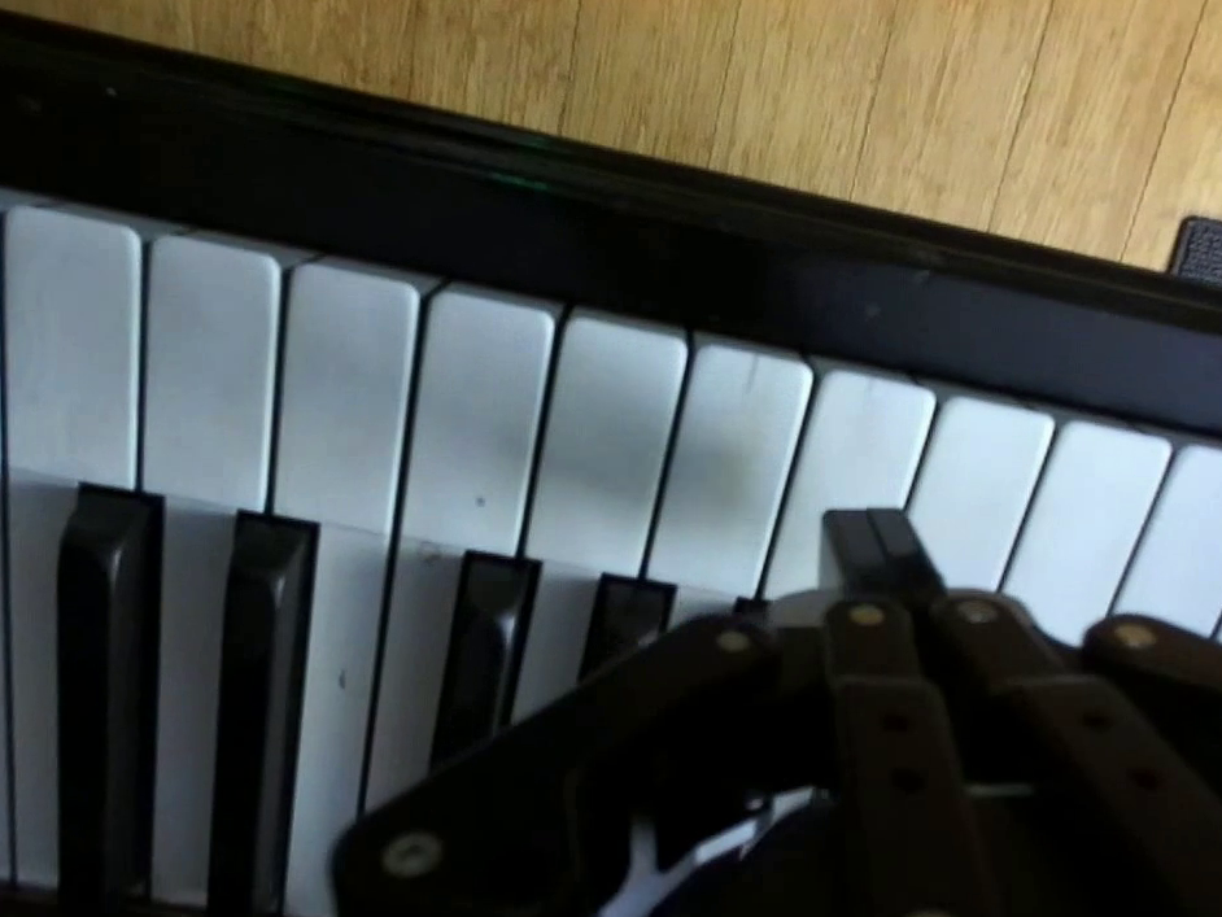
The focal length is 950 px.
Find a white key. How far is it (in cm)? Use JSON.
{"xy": [1109, 462], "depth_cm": 18.0}
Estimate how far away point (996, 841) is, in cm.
8.9
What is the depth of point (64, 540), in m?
0.168
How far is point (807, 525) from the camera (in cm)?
18.3
